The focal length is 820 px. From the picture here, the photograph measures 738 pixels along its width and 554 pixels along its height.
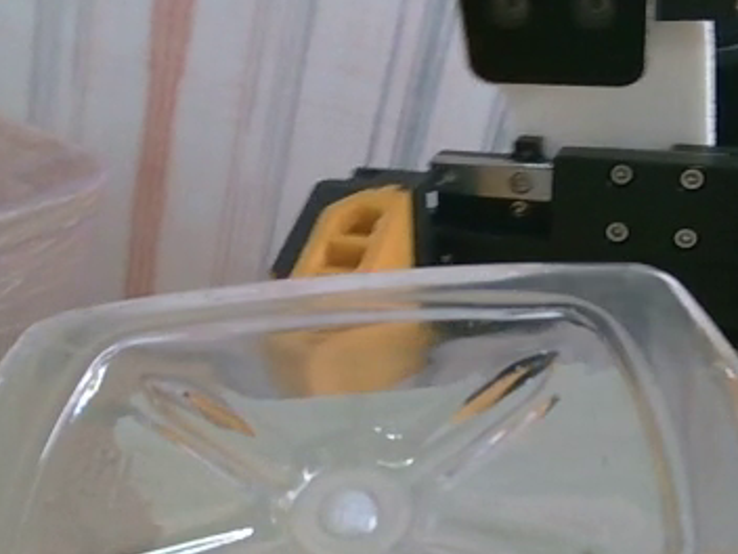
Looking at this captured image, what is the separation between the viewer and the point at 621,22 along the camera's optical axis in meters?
0.177

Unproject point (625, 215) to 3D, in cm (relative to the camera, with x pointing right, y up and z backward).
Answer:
(6.2, 1.5, -19.9)

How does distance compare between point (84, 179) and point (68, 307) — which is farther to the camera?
point (68, 307)

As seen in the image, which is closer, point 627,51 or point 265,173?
point 627,51

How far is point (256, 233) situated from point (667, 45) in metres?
0.607

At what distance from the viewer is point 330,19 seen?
0.694m

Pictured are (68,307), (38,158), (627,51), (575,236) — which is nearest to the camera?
(627,51)

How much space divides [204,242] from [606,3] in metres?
0.635

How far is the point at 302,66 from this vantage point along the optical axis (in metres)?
0.709

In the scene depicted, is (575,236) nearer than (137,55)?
Yes

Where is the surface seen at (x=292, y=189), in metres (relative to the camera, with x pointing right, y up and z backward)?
(-0.070, 0.079, -0.748)

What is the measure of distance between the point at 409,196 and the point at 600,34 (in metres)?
0.057

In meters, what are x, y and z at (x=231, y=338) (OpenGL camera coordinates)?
(-0.018, -0.008, -0.106)

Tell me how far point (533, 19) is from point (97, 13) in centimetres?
62.1

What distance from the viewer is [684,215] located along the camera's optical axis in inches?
7.62

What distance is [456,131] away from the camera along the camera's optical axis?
71.3 cm

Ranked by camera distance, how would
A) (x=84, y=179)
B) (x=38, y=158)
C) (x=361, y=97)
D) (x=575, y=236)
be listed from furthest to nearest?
1. (x=361, y=97)
2. (x=38, y=158)
3. (x=84, y=179)
4. (x=575, y=236)

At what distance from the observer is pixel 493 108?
703mm

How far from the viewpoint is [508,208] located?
222 mm

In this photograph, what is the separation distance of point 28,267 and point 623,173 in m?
0.371

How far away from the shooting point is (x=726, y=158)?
191 mm

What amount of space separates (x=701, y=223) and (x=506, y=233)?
0.166 ft

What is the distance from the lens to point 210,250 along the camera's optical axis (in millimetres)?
777
